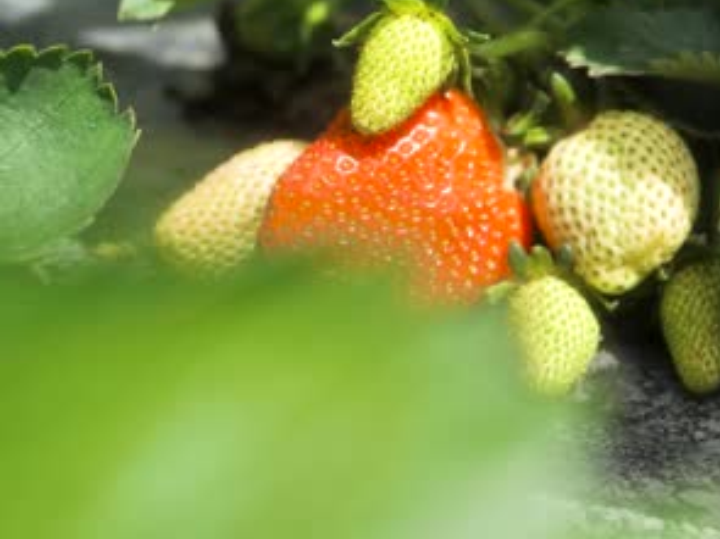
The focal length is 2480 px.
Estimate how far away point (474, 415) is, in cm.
18.2
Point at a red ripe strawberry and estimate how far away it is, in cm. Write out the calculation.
Location: (406, 201)
Edges: (274, 191), (525, 208)
Size in pixels = √((525 - 274)² + (208 - 191)²) = 252 px
Actual size ≈ 4.2 cm
Depth = focal length × actual size / size in pixels = 2480 × 4.2 / 252 = 41.3 cm
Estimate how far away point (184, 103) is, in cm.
53.9
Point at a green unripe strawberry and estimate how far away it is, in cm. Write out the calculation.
Location: (618, 198)
Edges: (591, 286), (645, 115)
Size in pixels = √((645 - 591)² + (286 - 115)²) = 179 px
Actual size ≈ 3.0 cm
Depth = focal length × actual size / size in pixels = 2480 × 3.0 / 179 = 41.6 cm
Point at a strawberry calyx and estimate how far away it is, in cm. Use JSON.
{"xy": [418, 10], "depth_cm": 41.0}
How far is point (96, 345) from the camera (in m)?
0.181
